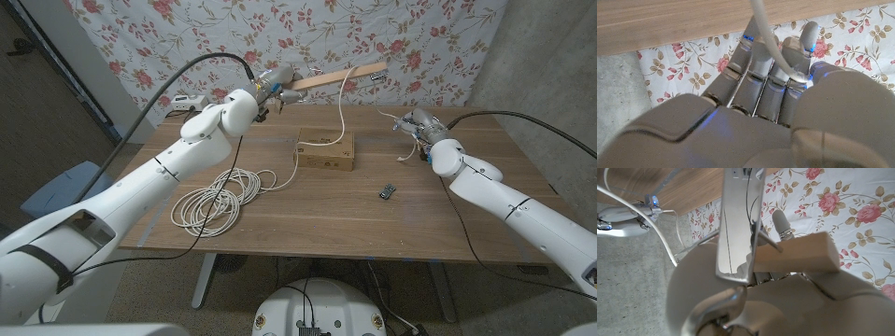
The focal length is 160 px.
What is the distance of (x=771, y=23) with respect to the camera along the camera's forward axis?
0.451 meters

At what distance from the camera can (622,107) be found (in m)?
0.563

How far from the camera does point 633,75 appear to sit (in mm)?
577

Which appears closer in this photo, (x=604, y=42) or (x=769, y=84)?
(x=769, y=84)

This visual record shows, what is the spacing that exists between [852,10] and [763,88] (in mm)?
511

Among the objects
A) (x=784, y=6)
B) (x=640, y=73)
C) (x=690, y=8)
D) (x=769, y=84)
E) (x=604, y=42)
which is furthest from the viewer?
(x=640, y=73)

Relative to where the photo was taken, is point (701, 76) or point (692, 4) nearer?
point (692, 4)

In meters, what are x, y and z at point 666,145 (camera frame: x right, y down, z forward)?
(-0.027, 0.020, 0.060)

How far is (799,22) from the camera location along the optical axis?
473 mm

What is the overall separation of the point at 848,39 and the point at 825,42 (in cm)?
7.4

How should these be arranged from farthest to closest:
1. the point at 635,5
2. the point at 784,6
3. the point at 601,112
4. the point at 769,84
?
1. the point at 601,112
2. the point at 784,6
3. the point at 635,5
4. the point at 769,84

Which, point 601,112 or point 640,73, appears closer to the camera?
point 601,112

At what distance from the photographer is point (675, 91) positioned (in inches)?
21.66

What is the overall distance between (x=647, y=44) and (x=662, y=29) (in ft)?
0.361

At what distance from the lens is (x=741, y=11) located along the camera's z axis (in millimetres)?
356

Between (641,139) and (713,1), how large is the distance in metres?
0.289

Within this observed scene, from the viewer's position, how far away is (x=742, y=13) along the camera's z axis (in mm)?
363

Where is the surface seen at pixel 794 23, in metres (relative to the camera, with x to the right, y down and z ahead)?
(0.155, -0.178, 0.477)

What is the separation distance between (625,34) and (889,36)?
71.8 centimetres

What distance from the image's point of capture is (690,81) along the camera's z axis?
544 millimetres

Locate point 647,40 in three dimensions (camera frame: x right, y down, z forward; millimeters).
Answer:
(-251, -106, 456)

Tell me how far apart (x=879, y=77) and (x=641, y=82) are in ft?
2.514

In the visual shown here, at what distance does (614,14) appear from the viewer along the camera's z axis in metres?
0.307
